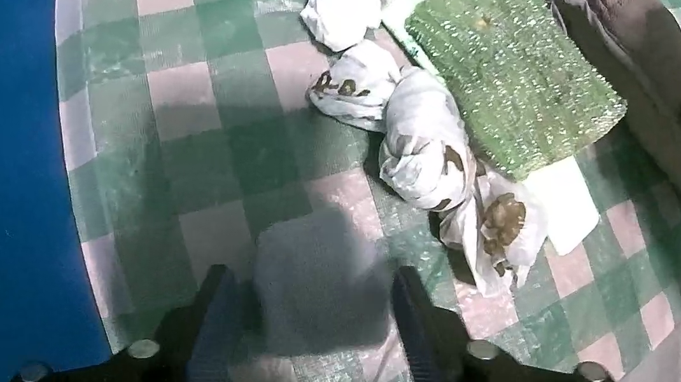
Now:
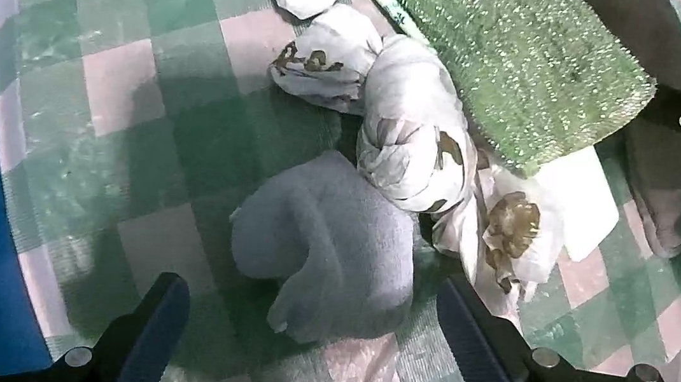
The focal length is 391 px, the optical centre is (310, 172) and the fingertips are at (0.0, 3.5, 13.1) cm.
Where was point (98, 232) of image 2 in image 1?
[160, 223]
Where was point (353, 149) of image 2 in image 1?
[377, 158]
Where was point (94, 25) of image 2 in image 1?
[156, 46]
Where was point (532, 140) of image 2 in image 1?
[521, 152]
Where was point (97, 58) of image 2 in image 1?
[159, 75]
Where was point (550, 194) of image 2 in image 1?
[536, 195]
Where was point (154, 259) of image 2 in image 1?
[209, 249]
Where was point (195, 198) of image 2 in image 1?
[245, 196]
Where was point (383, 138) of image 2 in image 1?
[401, 150]
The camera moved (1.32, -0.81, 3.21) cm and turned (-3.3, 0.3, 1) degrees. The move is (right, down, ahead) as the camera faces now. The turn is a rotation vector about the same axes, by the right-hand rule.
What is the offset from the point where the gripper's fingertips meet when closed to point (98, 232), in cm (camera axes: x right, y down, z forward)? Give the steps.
Match in image 1: (160, 223)
Lens distortion: too large to triangulate
Depth ≈ 13.1 cm
Right of the camera ≈ -8.0 cm
Down from the camera ≈ 2.3 cm
From the fingertips = (right, down, depth) - fingertips = (-8.0, 2.3, 13.1) - (0.0, 3.5, 13.1) = (-8.0, -1.2, 0.0) cm
Between the fingers? no
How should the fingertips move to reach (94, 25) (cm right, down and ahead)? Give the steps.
Match in image 1: (156, 46)
Lens distortion: too large to triangulate
Depth ≈ 13.9 cm
Right of the camera ≈ -9.2 cm
Down from the camera ≈ -6.2 cm
From the fingertips = (right, down, depth) - fingertips = (-9.2, -6.2, 13.9) - (0.0, 3.5, 13.1) = (-9.2, -9.7, 0.8) cm
Between the fingers? no
